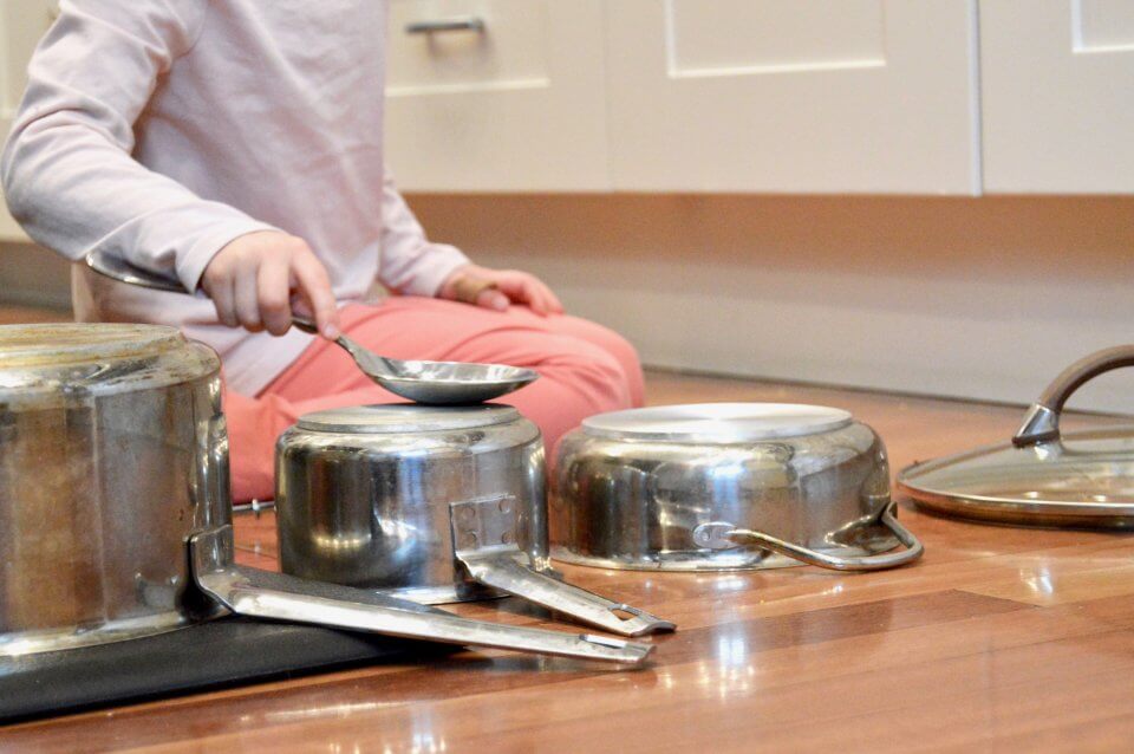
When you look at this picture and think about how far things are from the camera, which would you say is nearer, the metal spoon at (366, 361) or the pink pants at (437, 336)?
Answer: The metal spoon
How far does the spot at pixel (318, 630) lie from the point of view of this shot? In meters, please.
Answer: Approx. 1.265 m
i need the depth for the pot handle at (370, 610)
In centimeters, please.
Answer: Approx. 126.5 cm
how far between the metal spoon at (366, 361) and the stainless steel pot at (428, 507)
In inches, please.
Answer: Approx. 5.8 in
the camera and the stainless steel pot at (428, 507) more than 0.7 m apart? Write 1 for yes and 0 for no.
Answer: 1
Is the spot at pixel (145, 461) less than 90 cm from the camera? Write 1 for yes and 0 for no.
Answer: 0
